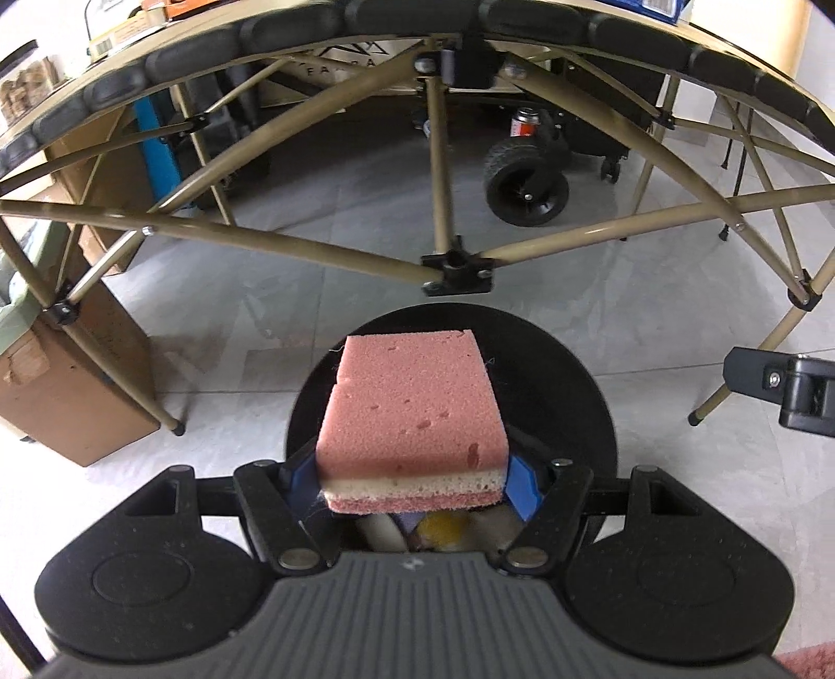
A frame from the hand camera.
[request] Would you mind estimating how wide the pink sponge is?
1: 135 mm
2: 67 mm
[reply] 2
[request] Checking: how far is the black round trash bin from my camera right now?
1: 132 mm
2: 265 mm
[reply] 2
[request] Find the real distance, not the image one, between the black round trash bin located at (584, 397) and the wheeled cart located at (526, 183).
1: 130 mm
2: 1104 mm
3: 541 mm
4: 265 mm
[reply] 3
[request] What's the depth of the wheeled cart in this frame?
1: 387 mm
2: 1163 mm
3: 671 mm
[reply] 3
